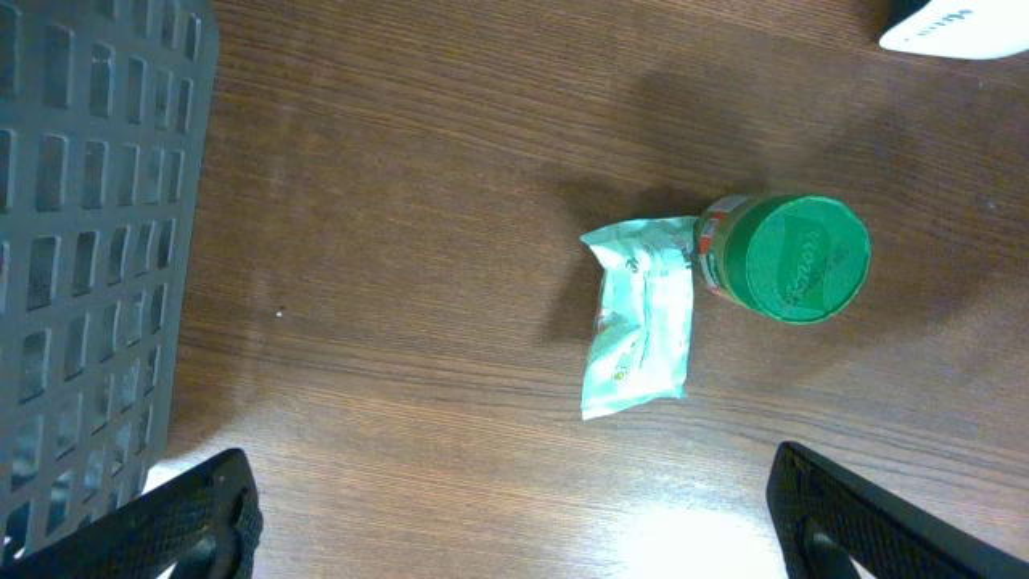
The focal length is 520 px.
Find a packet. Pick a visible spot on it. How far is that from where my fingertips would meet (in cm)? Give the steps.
Where the fingertips would meet: at (511, 475), depth: about 9.5 cm
Packet: at (640, 248), depth: about 29.7 cm
Ahead = object depth - fingertip depth = 29.7 - 9.5 = 20.2 cm
Right of the fingertips: about 7.1 cm
Down from the fingertips: about -5.8 cm
Straight-line distance = sqrt(ahead^2 + right^2 + down^2) = sqrt(20.2^2 + 7.1^2 + (-5.8)^2) = 22.2 cm
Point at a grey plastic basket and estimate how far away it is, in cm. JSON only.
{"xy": [105, 58], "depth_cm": 21.4}
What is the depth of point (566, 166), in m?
0.33
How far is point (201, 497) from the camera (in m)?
0.08
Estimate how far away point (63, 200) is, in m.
0.20
